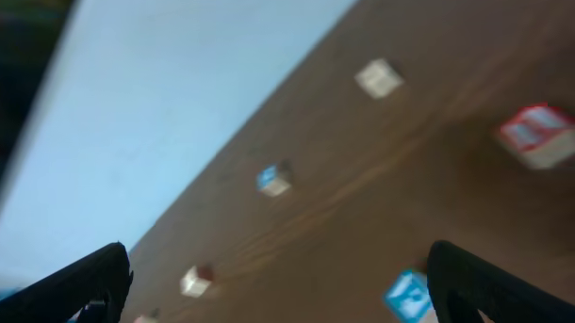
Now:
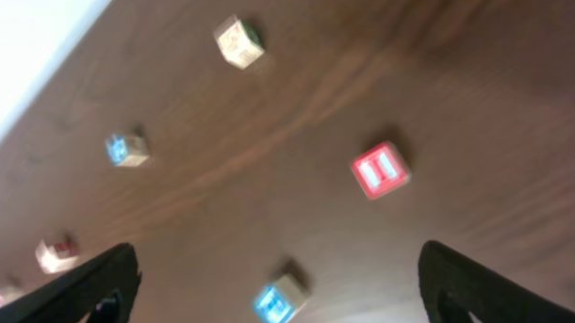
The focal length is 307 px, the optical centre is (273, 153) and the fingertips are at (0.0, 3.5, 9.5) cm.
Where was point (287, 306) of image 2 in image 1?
[426, 292]
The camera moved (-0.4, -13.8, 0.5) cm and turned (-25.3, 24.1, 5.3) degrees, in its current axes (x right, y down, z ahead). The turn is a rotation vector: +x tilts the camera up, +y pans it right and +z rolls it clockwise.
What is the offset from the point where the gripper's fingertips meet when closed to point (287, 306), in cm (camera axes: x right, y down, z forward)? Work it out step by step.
Same point in image 1: (426, 292)
Lens distortion: small
Without the rotation = (426, 292) rotated by (25.3, -24.1, -5.3) degrees = (283, 134)
Shift in y = 134 − 306 = -172 px
Pixels from centre = 134 − 153 = -19 px
Depth = (focal length × move down − pixels from centre × move ahead) ÷ shift = (307 × (-13.8) − (-19) × 0.5) ÷ (-172) = (-4236.6 − (-9.5)) ÷ (-172) = -4227.1 ÷ (-172) = 24.6 cm
Right of the camera = (x − centre x) × depth ÷ focal length = (287 − 273) × 24.6 ÷ 307 = 1.1 cm
Down from the camera = (y − centre y) × depth ÷ focal length = (306 − 153) × 24.6 ÷ 307 = 12.3 cm
From the fingertips = (right, down, depth) − fingertips = (1.1, 12.3, 24.6) − (0.0, 3.5, 9.5) = (1.1, 8.8, 15.1) cm
If I closed now, would that point be between the fingertips? no
